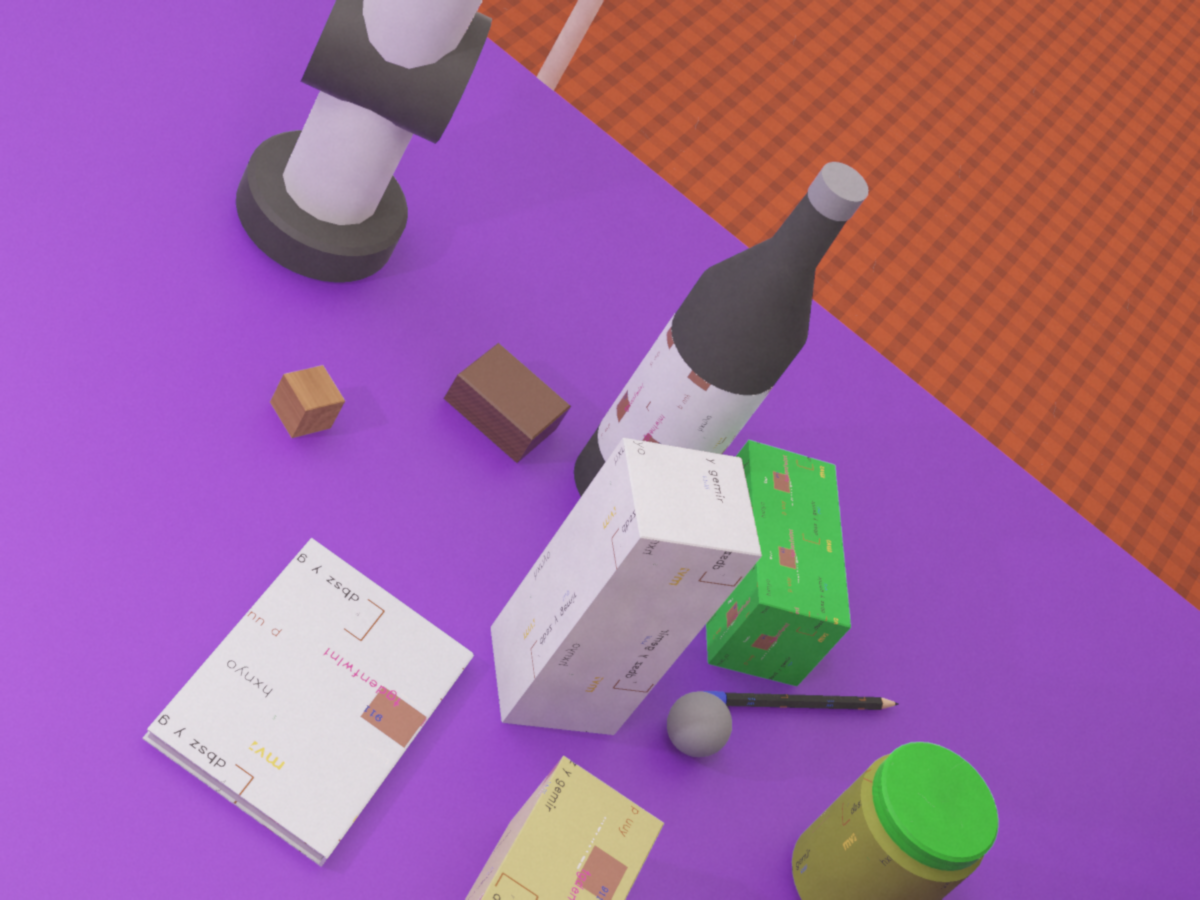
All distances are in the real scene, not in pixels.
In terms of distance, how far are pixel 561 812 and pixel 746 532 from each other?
18.1cm

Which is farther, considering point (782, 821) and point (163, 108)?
point (163, 108)

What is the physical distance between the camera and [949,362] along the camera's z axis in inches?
116.25

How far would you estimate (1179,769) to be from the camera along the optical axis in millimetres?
1504

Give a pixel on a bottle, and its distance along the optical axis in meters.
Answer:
(729, 335), 1.288 meters

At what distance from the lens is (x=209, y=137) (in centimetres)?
148.2

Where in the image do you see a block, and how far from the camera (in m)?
[507, 402], 1.408 m

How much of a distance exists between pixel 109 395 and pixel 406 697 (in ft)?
0.86

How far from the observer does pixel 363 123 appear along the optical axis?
1.36m

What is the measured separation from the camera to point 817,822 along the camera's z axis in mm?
1296

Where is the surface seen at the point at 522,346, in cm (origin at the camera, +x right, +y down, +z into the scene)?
(-5.3, -7.1, 148.6)

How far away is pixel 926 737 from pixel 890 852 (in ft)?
0.67

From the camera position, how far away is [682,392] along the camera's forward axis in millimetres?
1328

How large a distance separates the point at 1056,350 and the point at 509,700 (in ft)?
6.38

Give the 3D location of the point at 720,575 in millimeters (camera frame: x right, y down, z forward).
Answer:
(66, 69, 1189)

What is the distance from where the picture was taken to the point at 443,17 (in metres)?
1.28

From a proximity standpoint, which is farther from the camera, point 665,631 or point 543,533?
point 543,533

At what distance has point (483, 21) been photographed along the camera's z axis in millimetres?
1345

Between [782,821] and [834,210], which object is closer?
[834,210]
